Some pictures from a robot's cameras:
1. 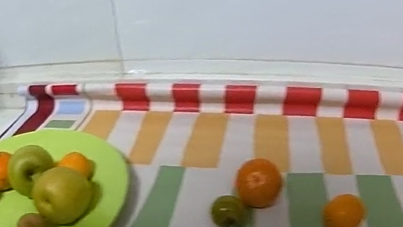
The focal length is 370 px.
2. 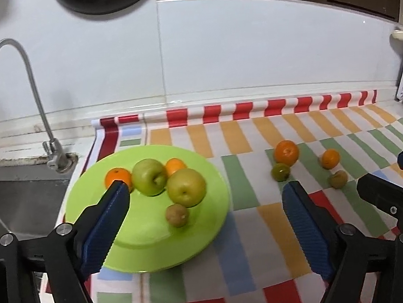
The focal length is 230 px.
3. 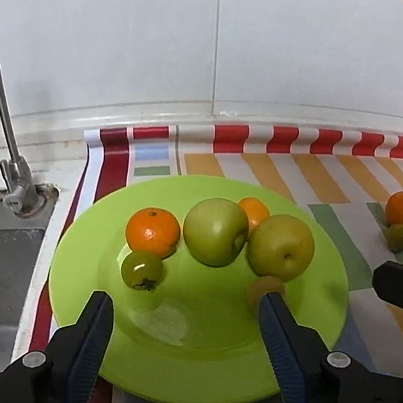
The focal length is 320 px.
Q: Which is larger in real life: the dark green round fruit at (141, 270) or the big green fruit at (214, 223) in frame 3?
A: big green fruit
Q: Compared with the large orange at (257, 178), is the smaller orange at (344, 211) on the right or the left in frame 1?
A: right
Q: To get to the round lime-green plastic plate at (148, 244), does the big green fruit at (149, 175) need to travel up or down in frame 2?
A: down
